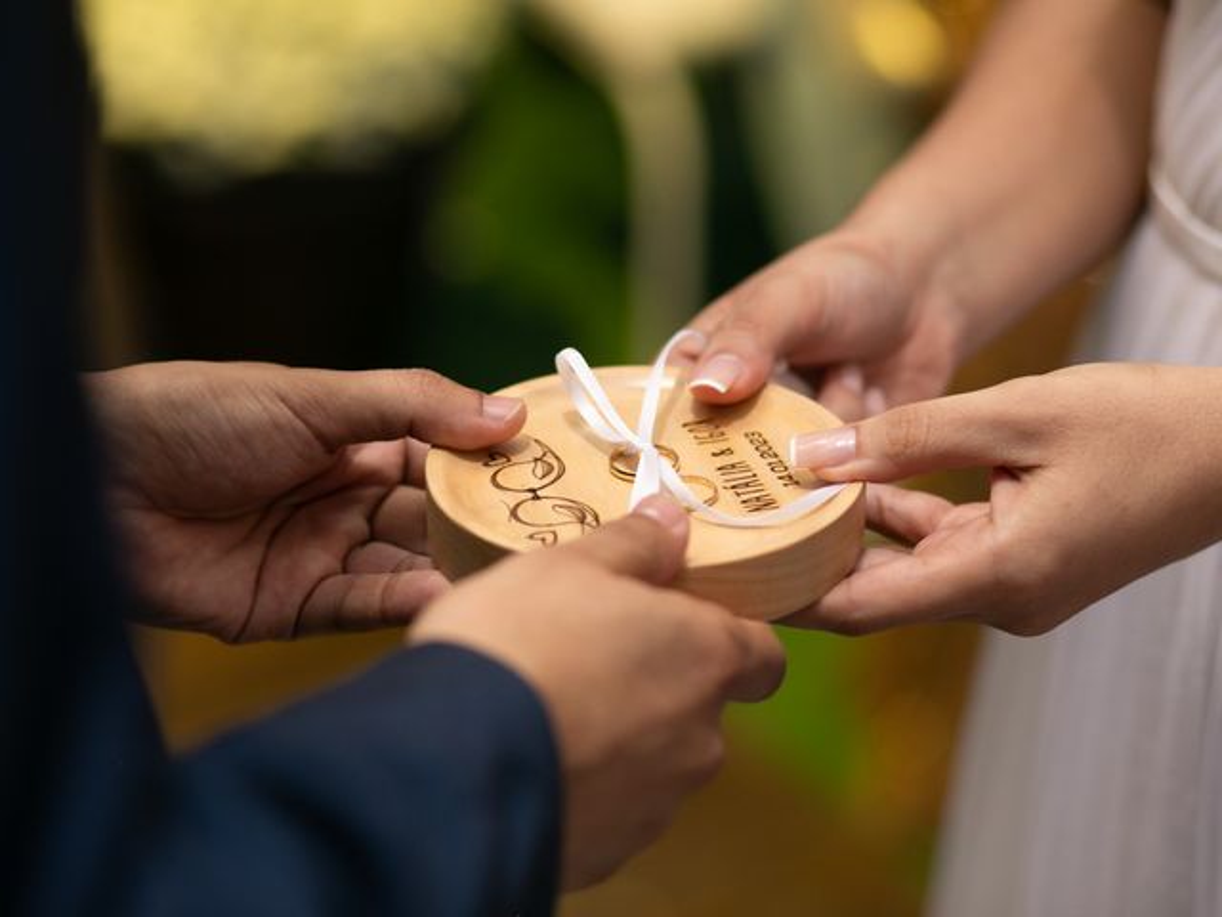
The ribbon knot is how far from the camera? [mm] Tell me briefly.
About 510 millimetres from the camera.
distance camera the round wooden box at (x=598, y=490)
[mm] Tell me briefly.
514 millimetres from the camera.
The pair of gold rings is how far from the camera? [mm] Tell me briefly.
About 527 millimetres.
